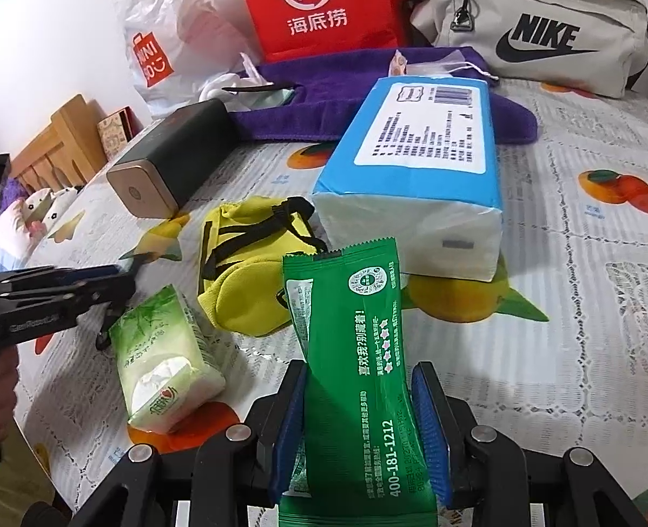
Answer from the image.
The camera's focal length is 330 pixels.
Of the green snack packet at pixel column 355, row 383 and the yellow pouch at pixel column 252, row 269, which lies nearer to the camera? I'd say the green snack packet.
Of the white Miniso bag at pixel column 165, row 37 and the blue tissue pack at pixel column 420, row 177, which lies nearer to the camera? I'd say the blue tissue pack.
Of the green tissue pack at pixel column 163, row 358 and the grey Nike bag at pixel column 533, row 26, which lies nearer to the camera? I'd say the green tissue pack.
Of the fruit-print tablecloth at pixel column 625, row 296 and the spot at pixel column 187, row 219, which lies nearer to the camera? I'd say the fruit-print tablecloth at pixel column 625, row 296.
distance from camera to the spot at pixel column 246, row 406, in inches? It's 5.9 inches away.
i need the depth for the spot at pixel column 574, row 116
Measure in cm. I'd say 26.0 centimetres.
